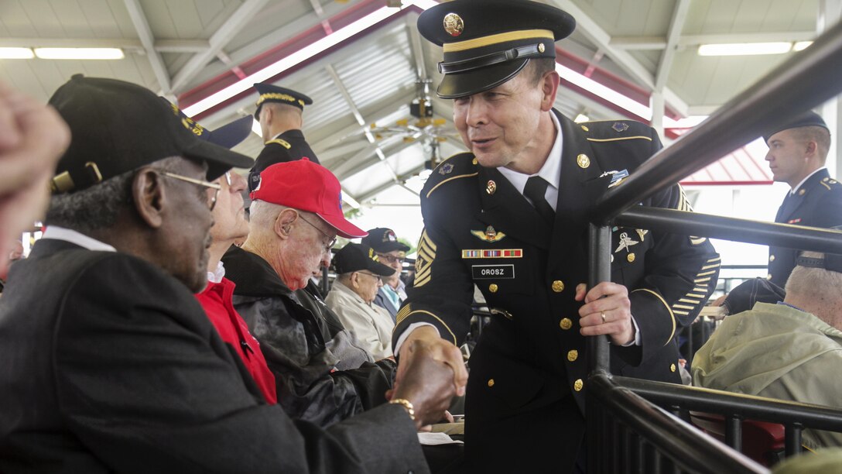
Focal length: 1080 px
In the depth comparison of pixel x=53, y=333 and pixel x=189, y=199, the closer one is pixel x=53, y=333.
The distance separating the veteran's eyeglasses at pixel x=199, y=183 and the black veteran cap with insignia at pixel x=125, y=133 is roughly 0.12 m.
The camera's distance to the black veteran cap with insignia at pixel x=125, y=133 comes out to 1.43 m.
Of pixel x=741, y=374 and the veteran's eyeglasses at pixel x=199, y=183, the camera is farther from pixel x=741, y=374.
